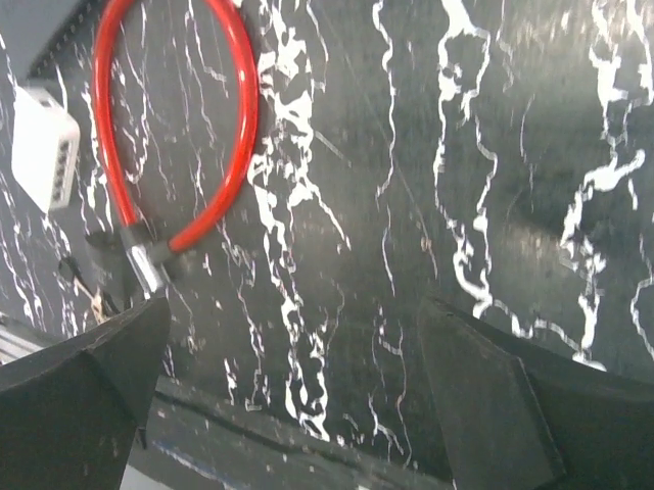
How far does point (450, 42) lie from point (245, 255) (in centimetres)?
19.4

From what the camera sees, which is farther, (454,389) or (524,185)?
(524,185)

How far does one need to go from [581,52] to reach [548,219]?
7.3 cm

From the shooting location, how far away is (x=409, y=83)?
23.0 cm

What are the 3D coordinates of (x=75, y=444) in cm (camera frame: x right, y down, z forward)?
(-5.0, 4.0, 8.4)

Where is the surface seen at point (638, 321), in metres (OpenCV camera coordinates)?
(0.140, 0.034, 0.207)

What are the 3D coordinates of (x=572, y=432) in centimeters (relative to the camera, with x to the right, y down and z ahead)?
(3.7, 2.8, 6.9)

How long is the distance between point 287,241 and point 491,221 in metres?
0.13

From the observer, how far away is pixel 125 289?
1.301 feet

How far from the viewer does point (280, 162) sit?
28.6 cm

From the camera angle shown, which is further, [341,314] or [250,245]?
[250,245]

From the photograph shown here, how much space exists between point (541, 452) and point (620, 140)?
16.4 cm

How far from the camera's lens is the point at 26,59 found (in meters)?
0.37

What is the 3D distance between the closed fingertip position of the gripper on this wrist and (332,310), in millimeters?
154

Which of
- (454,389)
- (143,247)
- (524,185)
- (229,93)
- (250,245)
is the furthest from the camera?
(143,247)

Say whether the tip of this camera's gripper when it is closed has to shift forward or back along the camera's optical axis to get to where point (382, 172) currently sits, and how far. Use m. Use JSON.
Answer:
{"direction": "forward", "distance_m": 0.103}

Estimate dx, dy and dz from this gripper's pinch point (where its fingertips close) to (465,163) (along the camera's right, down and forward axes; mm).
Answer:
(86, -60, 79)

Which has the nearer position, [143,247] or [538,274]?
[538,274]

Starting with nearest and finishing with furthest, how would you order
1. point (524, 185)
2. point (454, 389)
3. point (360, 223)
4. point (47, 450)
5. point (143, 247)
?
point (47, 450) < point (454, 389) < point (524, 185) < point (360, 223) < point (143, 247)

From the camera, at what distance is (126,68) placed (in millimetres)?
339

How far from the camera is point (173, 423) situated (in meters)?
0.46

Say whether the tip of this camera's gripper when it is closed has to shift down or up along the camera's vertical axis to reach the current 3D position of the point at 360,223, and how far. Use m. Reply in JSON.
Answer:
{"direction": "up", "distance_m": 0.032}

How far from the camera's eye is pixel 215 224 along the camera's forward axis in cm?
33.4

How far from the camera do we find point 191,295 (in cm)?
37.5

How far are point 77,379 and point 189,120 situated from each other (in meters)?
0.27

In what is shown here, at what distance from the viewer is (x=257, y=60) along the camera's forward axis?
27.4 centimetres

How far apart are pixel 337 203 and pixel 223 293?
0.14m
